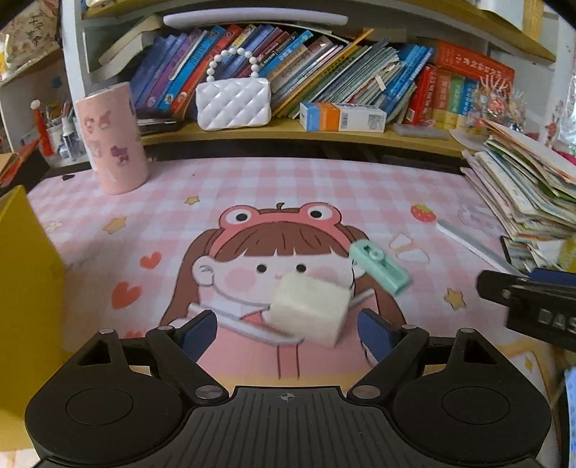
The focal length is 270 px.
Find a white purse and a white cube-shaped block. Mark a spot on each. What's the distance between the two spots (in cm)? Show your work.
White purse: at (233, 103), depth ≈ 39.4 cm
White cube-shaped block: at (309, 310), depth ≈ 18.4 cm
Offset across the image ≈ 30.5 cm
Depth offset = 39.4 − 18.4 = 21.0 cm
Straight-line distance = √(offset across the image² + depth offset²) = √(30.5² + 21.0²) = 37.0 cm
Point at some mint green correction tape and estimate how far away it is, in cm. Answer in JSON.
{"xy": [378, 266], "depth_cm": 24.1}
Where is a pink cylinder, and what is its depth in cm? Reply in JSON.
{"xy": [113, 139], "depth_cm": 30.1}
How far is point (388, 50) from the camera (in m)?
0.374
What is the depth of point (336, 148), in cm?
46.5
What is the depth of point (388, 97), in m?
0.437
